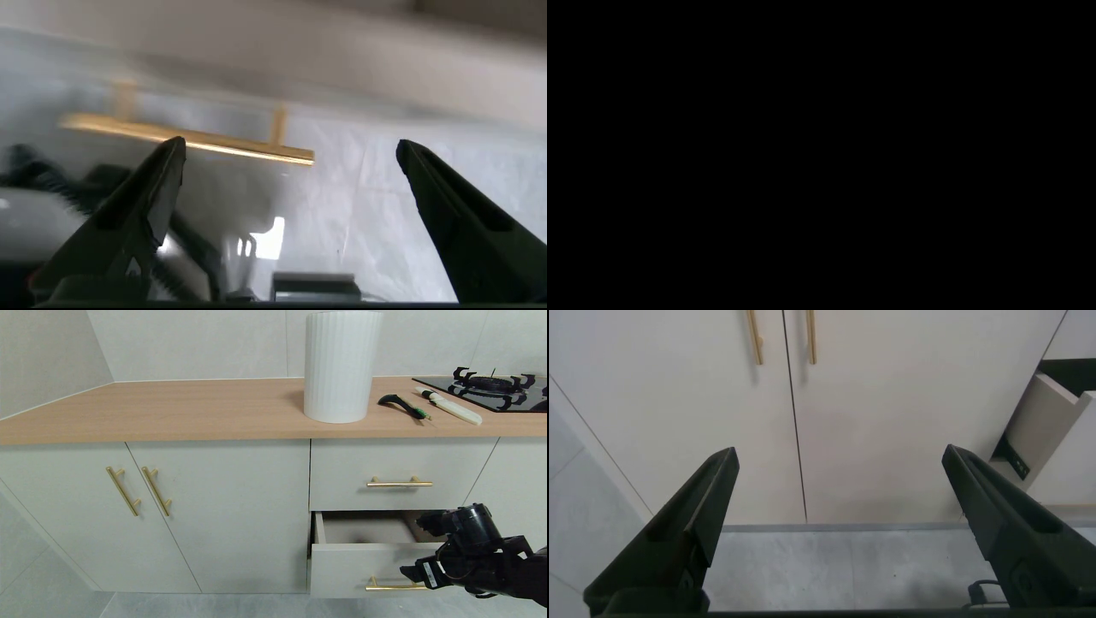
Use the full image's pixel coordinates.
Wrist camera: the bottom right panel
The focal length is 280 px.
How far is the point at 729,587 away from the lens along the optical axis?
27.50 inches

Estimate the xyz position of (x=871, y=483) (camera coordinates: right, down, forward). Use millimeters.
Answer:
(113, 42, 614)

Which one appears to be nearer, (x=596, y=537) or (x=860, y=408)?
(x=860, y=408)

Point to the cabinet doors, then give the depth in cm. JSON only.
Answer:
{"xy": [800, 411], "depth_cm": 48.4}

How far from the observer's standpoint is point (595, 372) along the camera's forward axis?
0.430m

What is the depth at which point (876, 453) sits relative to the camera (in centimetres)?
55.2

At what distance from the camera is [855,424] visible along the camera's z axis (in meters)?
0.504

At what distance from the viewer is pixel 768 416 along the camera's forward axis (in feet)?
1.606

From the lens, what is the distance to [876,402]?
47.4cm

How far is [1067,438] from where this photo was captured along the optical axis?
424 millimetres

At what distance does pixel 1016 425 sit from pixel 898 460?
0.751 feet

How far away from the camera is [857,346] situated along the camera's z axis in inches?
16.06

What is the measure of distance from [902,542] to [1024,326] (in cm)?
57.0

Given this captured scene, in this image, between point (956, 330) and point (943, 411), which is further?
point (943, 411)

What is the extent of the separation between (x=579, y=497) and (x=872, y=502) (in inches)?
23.63

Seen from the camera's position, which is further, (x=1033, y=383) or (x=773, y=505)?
(x=773, y=505)

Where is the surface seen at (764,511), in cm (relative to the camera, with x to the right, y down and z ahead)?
(-13.7, 11.2, 67.4)

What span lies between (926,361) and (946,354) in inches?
1.16
